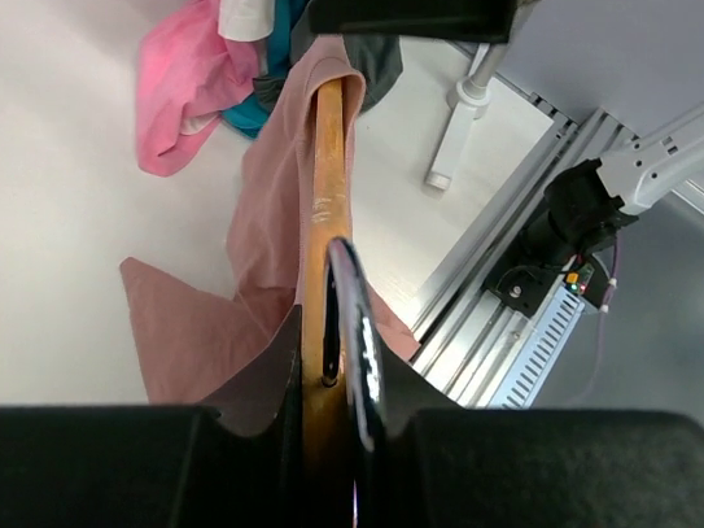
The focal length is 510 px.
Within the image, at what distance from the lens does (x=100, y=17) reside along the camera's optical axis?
2.113ft

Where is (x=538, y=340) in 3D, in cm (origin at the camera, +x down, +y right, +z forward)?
(9.0, 21.9, 59.9)

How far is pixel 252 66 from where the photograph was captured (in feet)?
1.98

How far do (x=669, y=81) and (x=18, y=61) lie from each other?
864 mm

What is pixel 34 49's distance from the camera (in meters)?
0.60

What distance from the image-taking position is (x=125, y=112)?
1.950ft

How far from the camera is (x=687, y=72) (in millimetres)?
699

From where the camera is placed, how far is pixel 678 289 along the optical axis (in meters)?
0.69

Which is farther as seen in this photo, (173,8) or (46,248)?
(173,8)

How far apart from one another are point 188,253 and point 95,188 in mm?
129

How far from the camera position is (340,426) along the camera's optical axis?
9.8 centimetres

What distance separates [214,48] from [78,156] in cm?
20.1

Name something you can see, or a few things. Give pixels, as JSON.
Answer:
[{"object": "hanger", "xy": [327, 186]}, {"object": "t-shirt", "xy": [263, 238]}]

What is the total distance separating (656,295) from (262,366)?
2.337 feet

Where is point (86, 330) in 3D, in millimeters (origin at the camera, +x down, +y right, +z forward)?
(64, -258, 481)

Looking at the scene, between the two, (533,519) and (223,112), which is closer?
(533,519)

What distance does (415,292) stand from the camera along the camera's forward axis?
1.929ft

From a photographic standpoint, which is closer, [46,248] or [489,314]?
[46,248]
